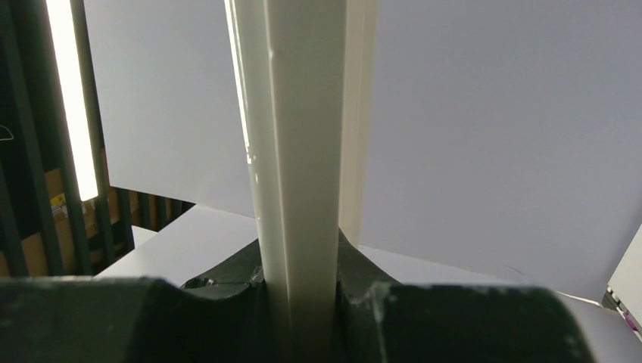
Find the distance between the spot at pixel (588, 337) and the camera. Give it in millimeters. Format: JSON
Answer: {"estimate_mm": 578}
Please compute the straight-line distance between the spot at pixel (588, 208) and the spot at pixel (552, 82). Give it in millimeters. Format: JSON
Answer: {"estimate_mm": 248}
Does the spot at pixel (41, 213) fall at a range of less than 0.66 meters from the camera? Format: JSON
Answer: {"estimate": false}
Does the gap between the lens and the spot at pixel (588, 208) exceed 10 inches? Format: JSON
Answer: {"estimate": true}
